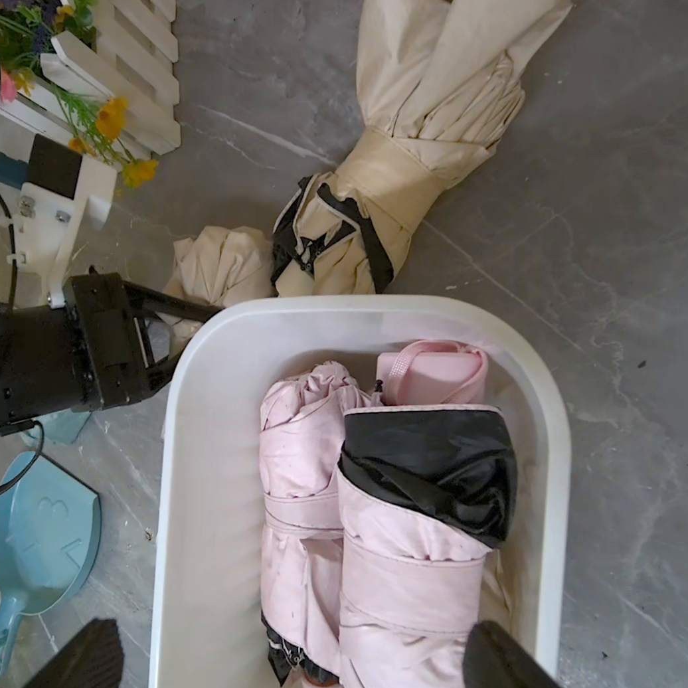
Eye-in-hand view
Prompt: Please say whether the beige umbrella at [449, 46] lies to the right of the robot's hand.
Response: Yes.

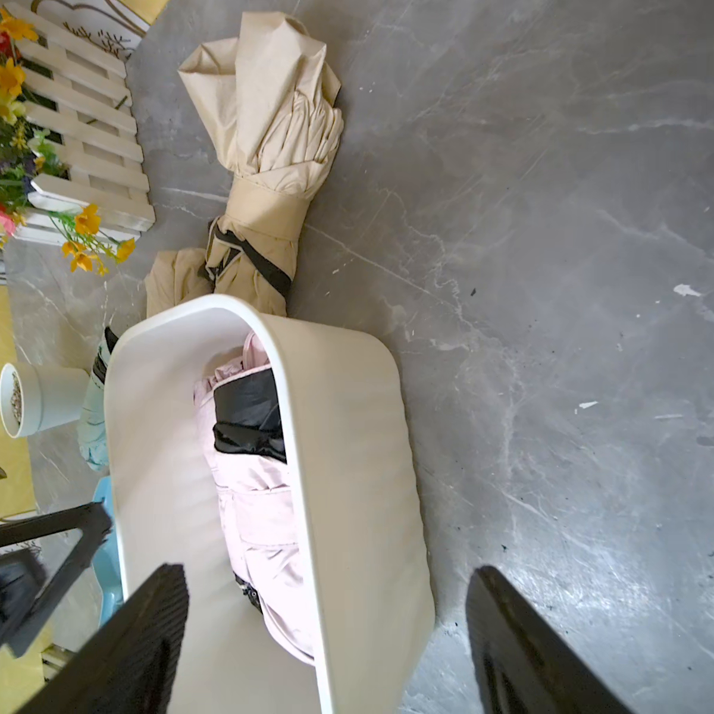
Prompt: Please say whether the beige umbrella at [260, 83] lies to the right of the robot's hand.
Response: No.

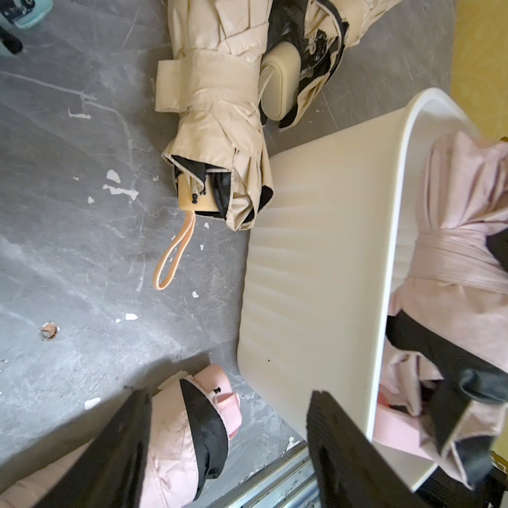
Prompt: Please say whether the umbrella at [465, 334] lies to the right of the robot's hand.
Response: Yes.

